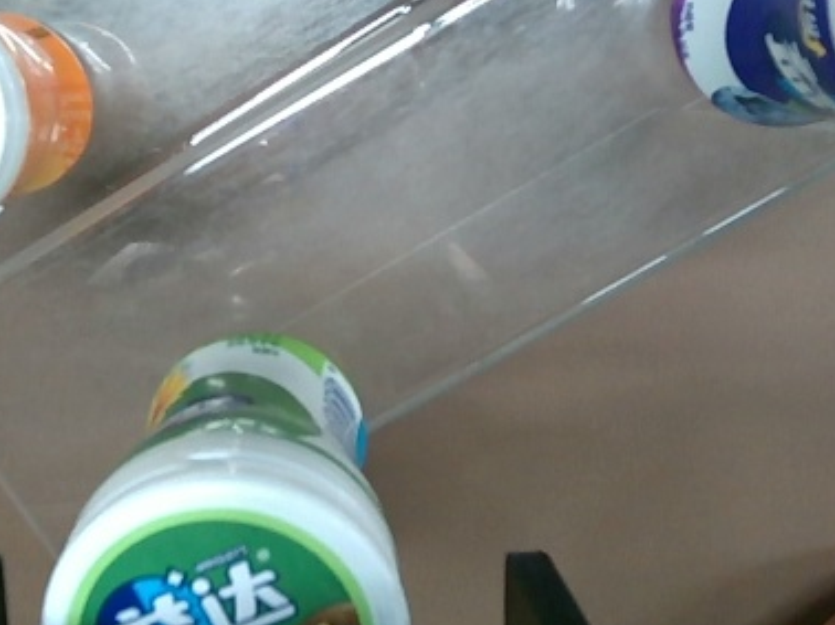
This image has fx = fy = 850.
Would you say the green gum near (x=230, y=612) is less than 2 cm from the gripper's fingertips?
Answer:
No.
